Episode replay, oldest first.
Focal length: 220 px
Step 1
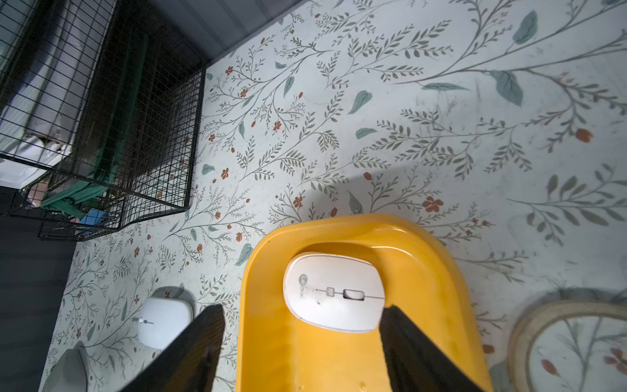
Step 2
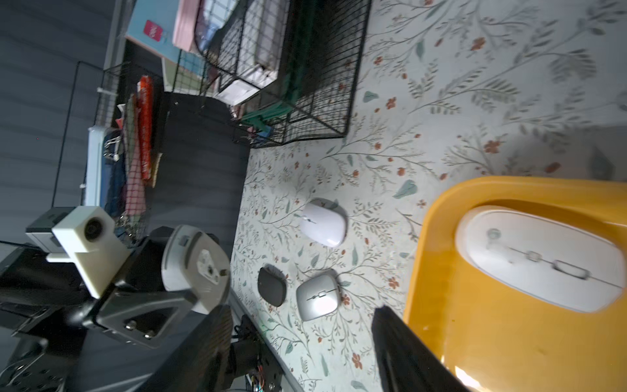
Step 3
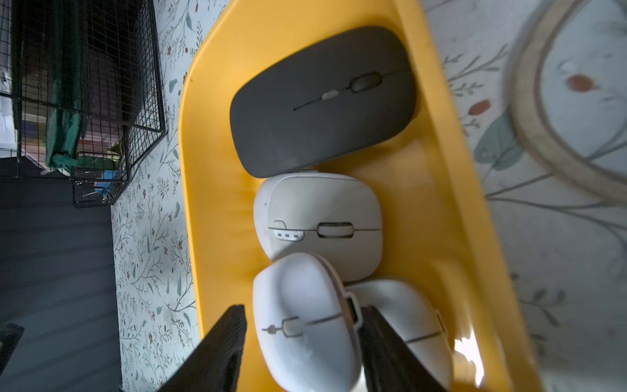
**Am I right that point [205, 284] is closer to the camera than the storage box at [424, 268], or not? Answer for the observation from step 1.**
no

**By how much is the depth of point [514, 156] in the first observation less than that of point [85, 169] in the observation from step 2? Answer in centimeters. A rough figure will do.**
34

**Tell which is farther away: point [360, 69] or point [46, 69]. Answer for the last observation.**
point [46, 69]

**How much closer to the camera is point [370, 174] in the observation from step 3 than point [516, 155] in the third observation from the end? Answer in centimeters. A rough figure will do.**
4

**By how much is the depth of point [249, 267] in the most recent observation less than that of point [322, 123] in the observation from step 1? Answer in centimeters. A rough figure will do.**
10

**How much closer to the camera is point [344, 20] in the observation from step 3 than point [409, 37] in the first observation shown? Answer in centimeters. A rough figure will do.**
11

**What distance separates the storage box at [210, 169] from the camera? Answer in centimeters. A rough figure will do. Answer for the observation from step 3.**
18

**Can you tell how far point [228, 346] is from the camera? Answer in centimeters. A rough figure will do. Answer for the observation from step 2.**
9

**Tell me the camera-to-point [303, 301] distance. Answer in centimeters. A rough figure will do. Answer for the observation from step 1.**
20

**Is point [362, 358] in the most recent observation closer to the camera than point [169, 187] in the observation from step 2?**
yes

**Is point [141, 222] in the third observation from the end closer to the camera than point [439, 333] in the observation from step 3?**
no

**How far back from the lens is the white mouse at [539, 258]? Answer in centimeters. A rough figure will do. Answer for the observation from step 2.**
17

